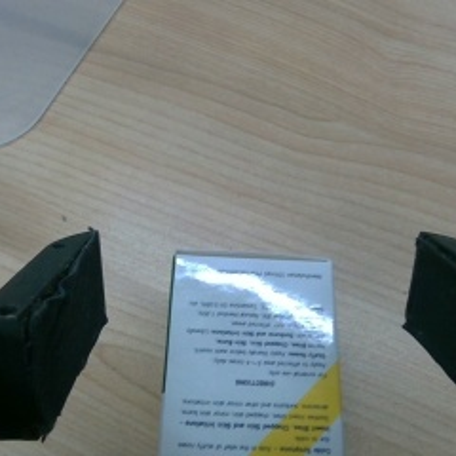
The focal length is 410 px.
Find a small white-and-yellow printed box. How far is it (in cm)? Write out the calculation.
Pixel: (249, 358)
Edge pixels: (166, 353), (337, 353)
Span in pixels = 337 - 166 = 171 px
True span: about 4.4 cm
Depth = focal length * true span / span in pixels = 410 * 4.4 / 171 = 10.5 cm
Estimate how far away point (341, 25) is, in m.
0.211
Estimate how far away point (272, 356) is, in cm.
10.6
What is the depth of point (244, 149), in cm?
18.2
